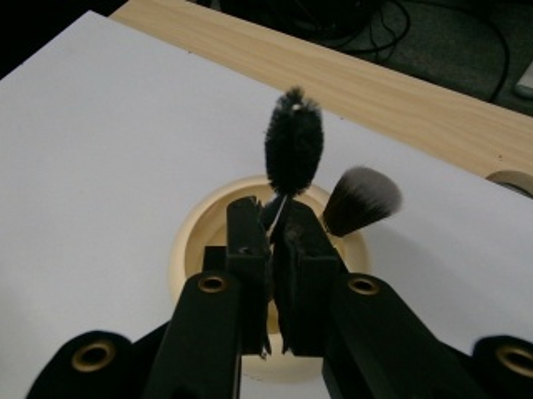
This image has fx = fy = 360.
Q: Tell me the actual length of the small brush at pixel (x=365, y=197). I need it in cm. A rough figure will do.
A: 3 cm
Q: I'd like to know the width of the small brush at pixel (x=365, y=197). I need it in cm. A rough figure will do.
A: 2 cm
